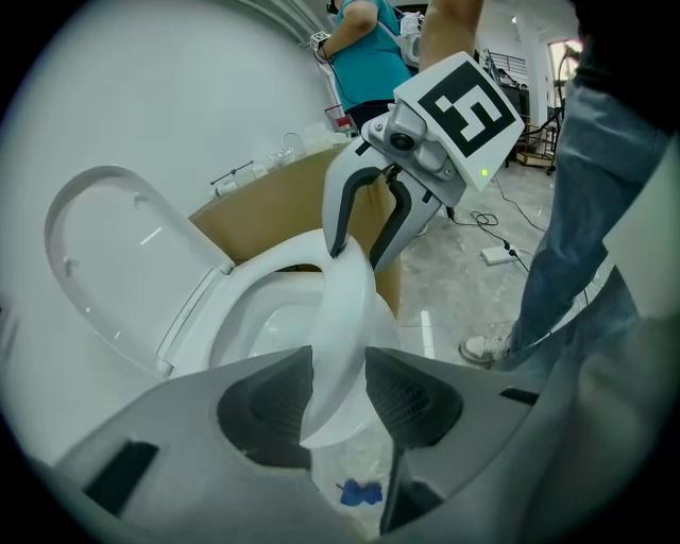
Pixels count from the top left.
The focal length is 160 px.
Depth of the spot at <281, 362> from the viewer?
6.9 cm

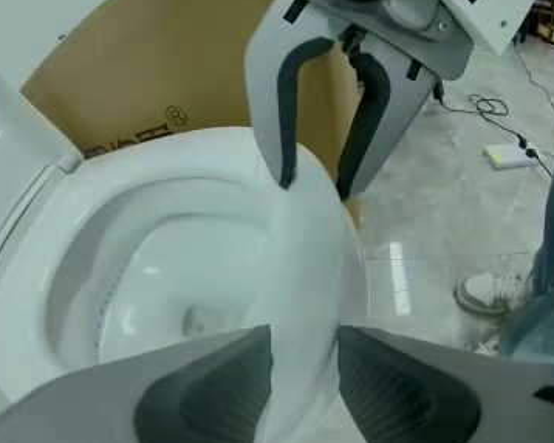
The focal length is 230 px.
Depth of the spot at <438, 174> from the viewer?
68.8 cm

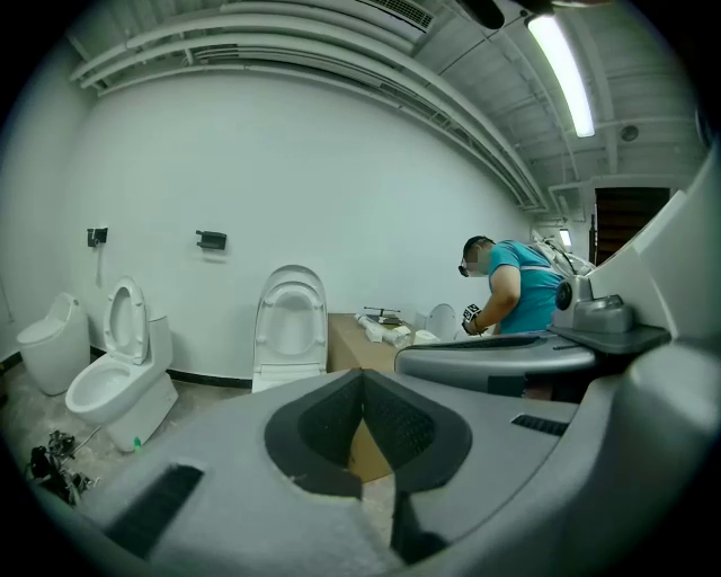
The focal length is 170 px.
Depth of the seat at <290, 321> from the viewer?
86.8 cm

